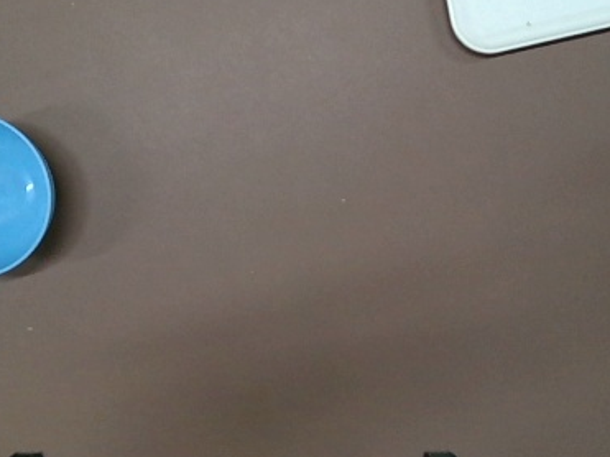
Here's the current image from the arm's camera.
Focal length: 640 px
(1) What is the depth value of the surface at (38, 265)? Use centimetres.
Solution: About 55.4 centimeters
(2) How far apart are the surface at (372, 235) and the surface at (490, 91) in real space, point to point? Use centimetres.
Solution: About 16.1 centimeters
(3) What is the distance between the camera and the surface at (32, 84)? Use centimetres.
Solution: About 53.8 centimeters
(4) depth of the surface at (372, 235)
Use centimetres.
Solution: About 56.4 centimeters
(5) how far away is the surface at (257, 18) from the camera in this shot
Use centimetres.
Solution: About 54.1 centimeters
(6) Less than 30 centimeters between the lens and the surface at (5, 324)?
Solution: No
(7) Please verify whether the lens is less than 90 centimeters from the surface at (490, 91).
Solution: Yes
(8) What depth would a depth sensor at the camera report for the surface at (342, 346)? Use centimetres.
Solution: About 57.3 centimeters
